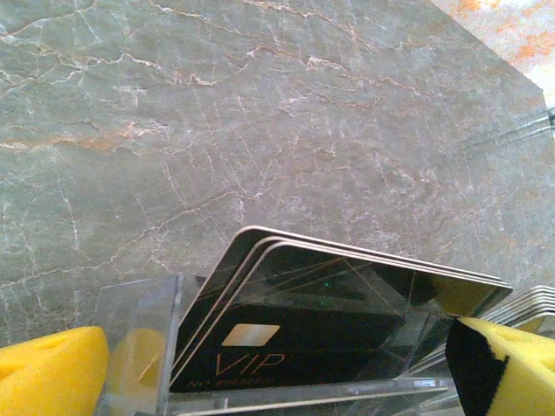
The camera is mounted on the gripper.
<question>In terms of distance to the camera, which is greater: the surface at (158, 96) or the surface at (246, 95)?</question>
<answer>I think the surface at (246, 95).</answer>
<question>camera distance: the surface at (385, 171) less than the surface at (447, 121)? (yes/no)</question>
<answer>Yes</answer>
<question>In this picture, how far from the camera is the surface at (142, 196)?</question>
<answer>Roughly 16 cm from the viewpoint.</answer>
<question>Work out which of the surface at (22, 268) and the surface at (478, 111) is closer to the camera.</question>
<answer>Going with the surface at (22, 268).</answer>
